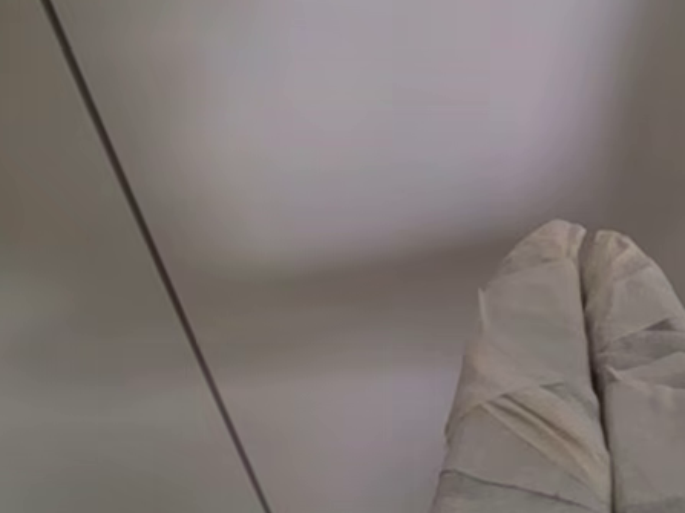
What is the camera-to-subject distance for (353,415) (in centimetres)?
73.3

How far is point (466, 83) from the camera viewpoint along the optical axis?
52.9 centimetres

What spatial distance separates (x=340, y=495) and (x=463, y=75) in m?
0.409

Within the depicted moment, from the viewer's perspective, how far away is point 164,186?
0.554 meters

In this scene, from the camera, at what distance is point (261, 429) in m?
0.727

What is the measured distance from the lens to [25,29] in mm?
481

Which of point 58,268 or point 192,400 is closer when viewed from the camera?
point 58,268

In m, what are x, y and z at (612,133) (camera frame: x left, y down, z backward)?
(-0.154, -0.070, -0.565)

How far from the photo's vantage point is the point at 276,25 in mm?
493

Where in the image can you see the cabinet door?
(370,62)

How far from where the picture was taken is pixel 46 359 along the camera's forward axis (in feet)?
2.113

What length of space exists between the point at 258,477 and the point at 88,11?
1.342 feet

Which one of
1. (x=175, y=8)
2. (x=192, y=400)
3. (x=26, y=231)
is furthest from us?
(x=192, y=400)

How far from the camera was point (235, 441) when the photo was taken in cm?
73.7

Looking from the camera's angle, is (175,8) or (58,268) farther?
(58,268)

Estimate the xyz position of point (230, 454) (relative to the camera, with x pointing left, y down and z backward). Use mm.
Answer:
(79, 144, -744)

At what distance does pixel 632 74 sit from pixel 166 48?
0.240 metres

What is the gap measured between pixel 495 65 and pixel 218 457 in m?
0.371
